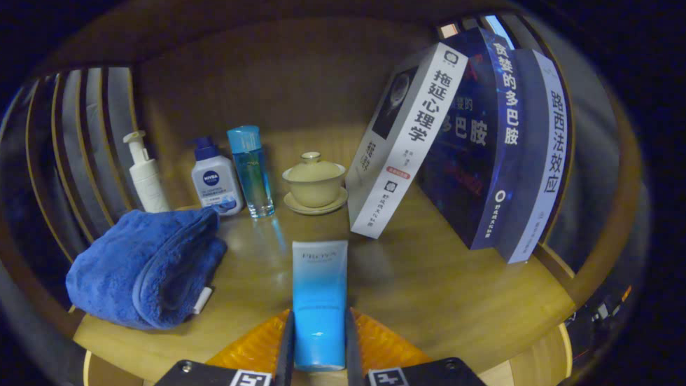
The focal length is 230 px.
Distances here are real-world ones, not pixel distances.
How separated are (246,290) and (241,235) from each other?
0.337 feet

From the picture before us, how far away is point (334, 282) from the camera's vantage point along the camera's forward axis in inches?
4.98

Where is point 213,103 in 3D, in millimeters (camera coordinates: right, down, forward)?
(-197, -173, 296)

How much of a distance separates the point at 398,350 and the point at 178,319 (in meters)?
0.163

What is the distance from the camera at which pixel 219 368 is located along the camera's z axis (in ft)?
0.162

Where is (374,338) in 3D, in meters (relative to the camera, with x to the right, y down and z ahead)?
(0.018, 0.082, 0.092)

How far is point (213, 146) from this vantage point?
277mm

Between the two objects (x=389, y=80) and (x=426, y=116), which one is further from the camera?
(x=389, y=80)

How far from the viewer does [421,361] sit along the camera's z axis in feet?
0.218

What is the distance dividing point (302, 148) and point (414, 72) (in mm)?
217

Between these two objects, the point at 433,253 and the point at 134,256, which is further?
the point at 433,253

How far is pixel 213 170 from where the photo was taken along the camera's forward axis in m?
0.278

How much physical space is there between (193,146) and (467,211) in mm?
409

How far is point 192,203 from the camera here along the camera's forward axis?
1.183ft

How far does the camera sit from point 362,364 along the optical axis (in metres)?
0.067

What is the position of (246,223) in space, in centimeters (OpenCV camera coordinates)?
(-13.1, 4.6, 29.0)

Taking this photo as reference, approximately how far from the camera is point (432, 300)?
0.158m

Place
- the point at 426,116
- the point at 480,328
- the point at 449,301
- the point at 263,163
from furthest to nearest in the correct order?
the point at 263,163
the point at 426,116
the point at 449,301
the point at 480,328

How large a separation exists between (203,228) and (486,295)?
28.1 centimetres

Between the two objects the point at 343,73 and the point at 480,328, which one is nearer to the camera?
the point at 480,328

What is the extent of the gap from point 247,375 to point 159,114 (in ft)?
1.413

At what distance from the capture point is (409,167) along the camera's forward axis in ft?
0.678

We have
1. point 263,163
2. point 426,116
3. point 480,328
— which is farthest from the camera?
point 263,163
